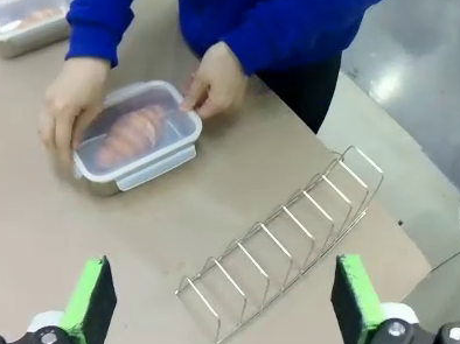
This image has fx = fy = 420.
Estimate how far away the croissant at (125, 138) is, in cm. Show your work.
Physical size ≈ 10.9 cm
Edges: (99, 150), (163, 121)
Size in pixels = √((163 − 99)² + (150 − 121)²) = 70 px
Depth = focal length × physical size ÷ size in pixels = 420 × 10.9 ÷ 70 = 65.4 cm
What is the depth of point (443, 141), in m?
1.871
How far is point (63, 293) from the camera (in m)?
0.511
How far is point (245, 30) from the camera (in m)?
0.615
